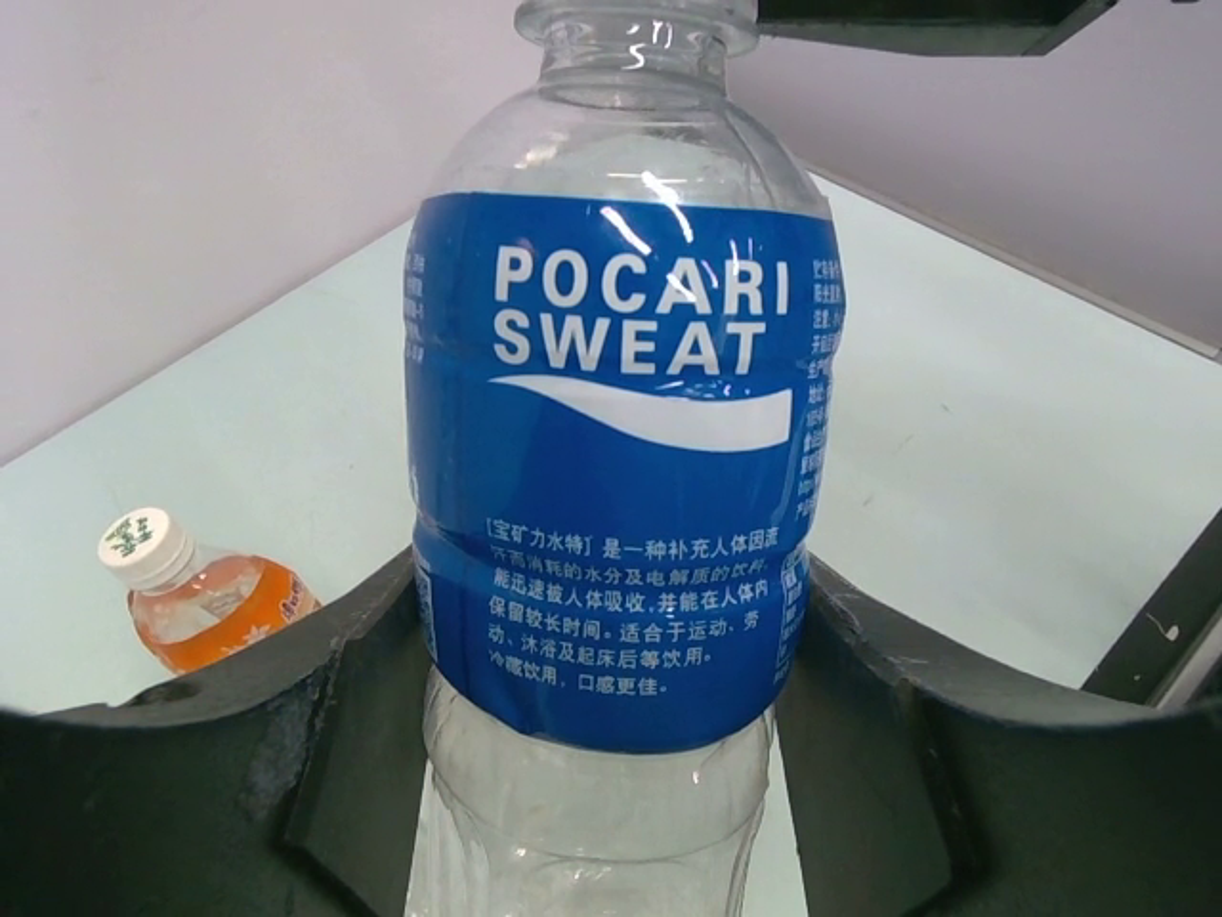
Q1. How much is the width of the cap at <146, 549> (m)? No need to be exact.
A1. around 0.03 meters

